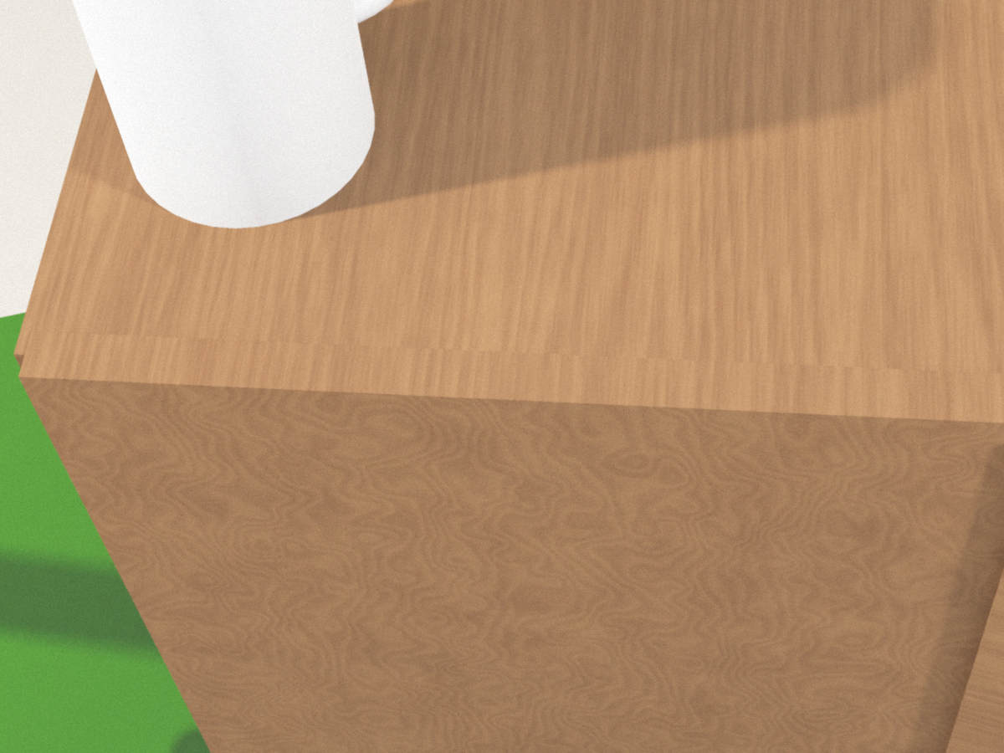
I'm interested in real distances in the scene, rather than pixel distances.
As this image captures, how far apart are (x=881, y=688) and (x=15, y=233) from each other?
193.3 cm

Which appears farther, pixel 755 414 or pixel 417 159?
pixel 417 159

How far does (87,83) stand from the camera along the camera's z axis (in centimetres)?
254.1

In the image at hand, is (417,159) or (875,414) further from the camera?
(417,159)

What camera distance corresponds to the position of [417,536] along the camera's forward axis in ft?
1.929

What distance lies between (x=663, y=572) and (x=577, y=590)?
0.103 ft

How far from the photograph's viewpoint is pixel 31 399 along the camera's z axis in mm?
542

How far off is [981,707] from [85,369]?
0.312m

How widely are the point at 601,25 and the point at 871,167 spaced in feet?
0.320

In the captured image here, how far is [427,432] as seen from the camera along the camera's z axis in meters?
0.535

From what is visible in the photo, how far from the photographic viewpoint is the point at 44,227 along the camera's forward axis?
94.91 inches

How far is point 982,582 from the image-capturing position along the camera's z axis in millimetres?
576

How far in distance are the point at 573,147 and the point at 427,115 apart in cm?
4.6

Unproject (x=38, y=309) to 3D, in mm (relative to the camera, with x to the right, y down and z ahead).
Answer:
(-132, -19, 546)

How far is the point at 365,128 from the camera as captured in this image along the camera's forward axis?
562mm

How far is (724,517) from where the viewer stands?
0.559 metres

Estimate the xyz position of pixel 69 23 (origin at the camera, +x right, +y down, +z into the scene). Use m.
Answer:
(-0.589, -0.480, 2.605)

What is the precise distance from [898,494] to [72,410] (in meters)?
0.235

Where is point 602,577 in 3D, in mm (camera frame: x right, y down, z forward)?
(32, 63, 598)

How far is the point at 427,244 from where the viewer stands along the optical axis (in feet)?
1.800
